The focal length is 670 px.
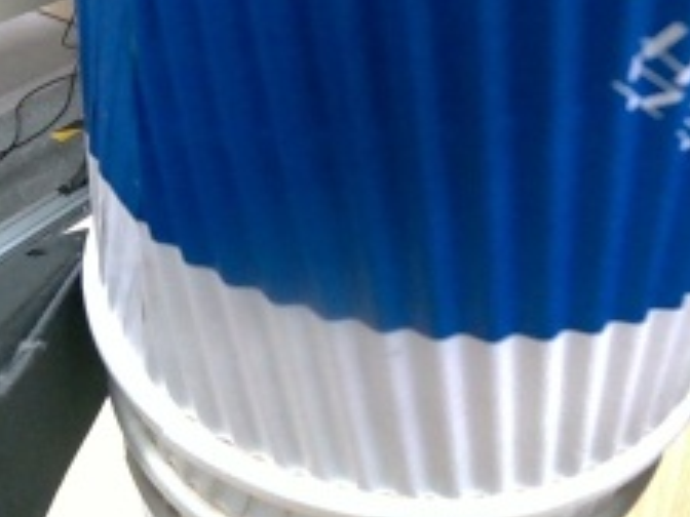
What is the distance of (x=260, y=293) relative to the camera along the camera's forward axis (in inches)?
2.04

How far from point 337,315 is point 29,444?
0.144 ft

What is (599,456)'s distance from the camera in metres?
0.06

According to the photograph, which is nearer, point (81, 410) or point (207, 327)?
point (207, 327)

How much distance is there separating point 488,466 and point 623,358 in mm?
15

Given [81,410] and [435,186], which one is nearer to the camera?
[435,186]

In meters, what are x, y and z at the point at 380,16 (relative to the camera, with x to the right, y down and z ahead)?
(0.002, -0.015, 0.040)

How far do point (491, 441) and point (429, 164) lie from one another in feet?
0.09

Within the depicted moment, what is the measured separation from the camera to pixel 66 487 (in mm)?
337

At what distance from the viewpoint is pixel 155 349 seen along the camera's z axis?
0.06m

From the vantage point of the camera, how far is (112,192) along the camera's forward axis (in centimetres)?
5.7

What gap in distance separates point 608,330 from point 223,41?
37 millimetres

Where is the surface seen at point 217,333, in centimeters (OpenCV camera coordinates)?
(-1.1, 0.6, 5.5)

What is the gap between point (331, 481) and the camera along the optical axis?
0.06m

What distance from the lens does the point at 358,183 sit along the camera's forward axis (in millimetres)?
46

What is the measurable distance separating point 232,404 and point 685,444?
40.2cm

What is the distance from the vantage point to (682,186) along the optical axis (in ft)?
0.16

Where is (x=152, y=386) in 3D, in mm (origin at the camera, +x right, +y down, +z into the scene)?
(-18, 12, 63)

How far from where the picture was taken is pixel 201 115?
0.05 m

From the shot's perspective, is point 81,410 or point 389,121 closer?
point 389,121
